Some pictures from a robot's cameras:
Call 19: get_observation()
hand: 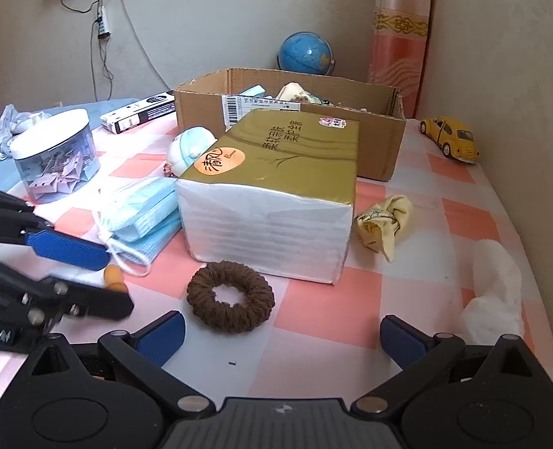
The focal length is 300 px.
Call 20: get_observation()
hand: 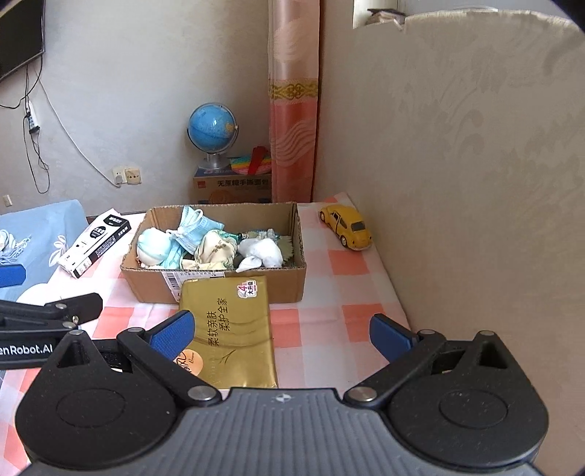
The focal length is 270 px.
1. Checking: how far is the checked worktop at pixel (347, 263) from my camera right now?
40.2 cm
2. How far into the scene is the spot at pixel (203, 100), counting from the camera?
104.7 cm
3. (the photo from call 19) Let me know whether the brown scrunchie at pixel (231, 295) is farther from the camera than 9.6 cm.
yes
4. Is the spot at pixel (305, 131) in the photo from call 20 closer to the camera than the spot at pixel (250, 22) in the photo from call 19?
yes
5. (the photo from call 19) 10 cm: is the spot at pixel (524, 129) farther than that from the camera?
yes
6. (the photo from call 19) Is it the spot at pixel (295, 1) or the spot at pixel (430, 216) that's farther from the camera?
the spot at pixel (295, 1)
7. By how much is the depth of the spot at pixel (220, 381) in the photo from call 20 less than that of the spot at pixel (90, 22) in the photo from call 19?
93.7 cm
